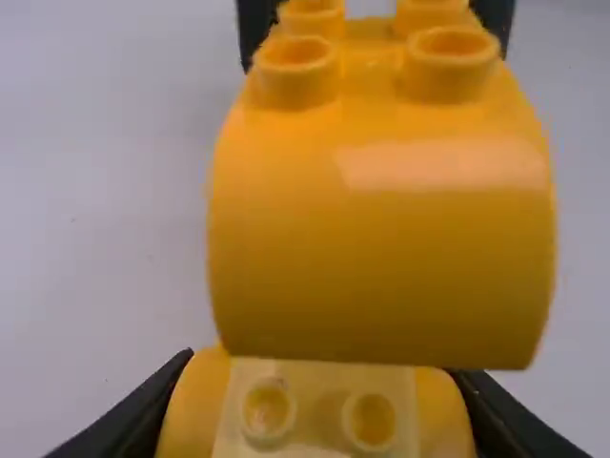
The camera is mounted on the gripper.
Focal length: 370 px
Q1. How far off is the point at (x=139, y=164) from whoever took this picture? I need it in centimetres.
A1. It's about 15.7 cm away.

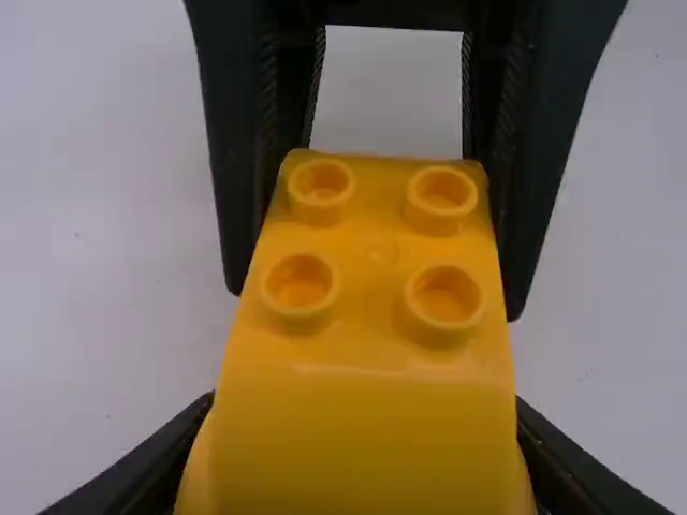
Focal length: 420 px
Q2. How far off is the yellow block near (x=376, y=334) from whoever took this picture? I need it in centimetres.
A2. It's about 5.2 cm away.

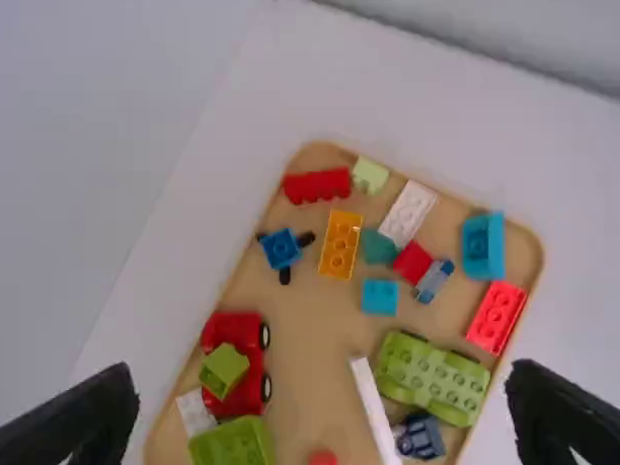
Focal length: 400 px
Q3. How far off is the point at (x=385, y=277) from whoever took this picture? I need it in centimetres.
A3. It's about 38.6 cm away.

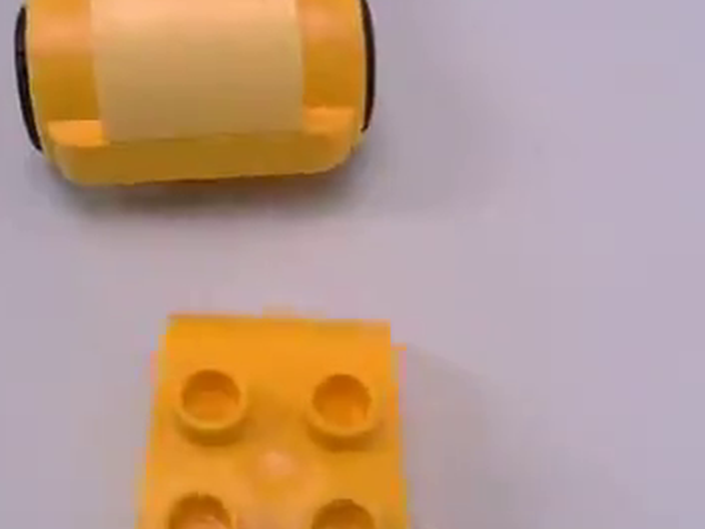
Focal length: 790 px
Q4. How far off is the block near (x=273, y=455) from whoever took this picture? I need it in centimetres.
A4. It's about 8.9 cm away.

